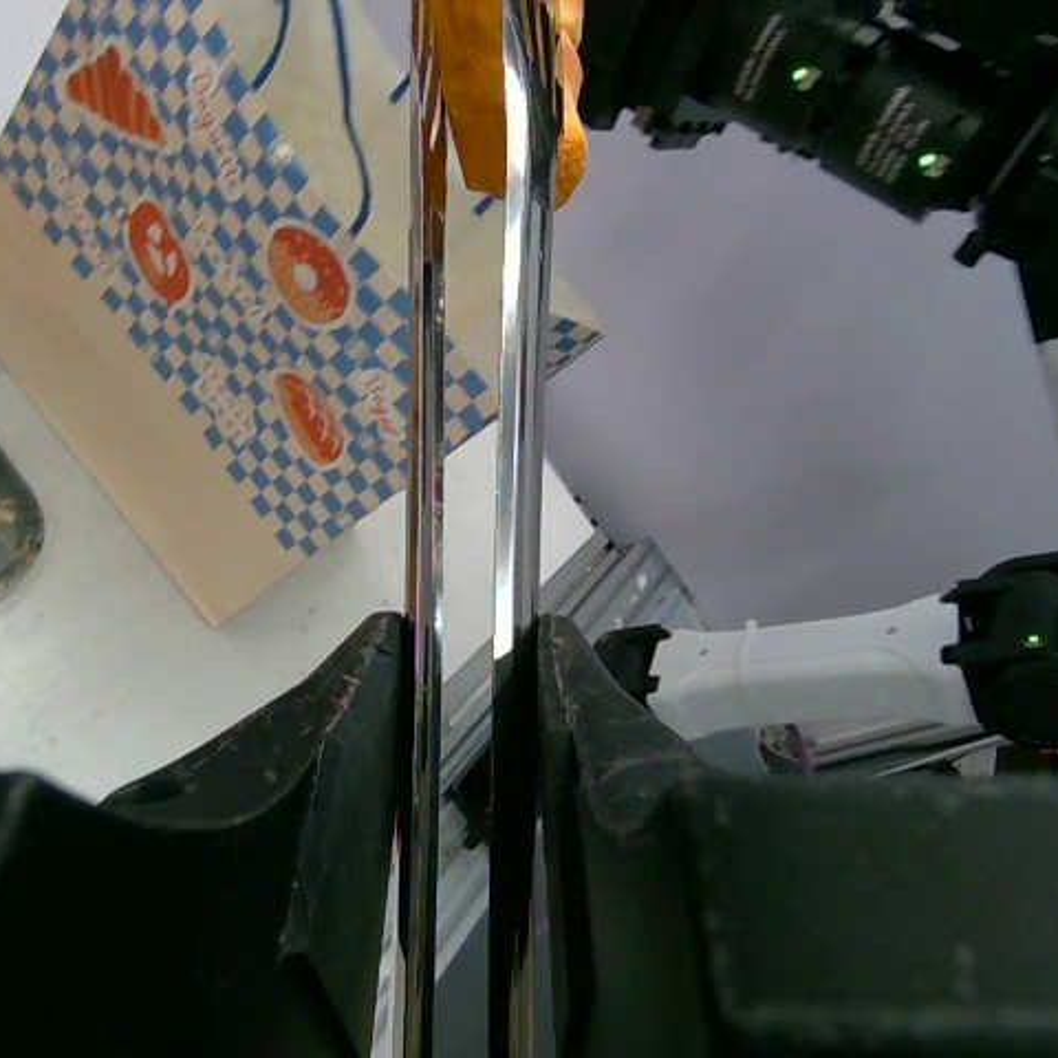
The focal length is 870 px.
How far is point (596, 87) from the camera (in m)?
0.351
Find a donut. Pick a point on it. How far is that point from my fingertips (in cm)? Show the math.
Where the fingertips would meet: at (472, 634), depth ~ 14.9 cm
Donut: at (307, 270), depth ~ 39.2 cm
Forward = object depth - fingertip depth = 39.2 - 14.9 = 24.3 cm
Right of the fingertips ~ -8.4 cm
Down from the fingertips ~ -13.8 cm
Total distance = sqrt(forward**2 + right**2 + down**2) = sqrt(24.3**2 + (-8.4)**2 + (-13.8)**2) = 29.2 cm
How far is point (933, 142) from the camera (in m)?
0.319
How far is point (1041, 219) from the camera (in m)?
0.312
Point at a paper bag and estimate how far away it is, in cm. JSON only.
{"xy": [175, 258], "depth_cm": 43.7}
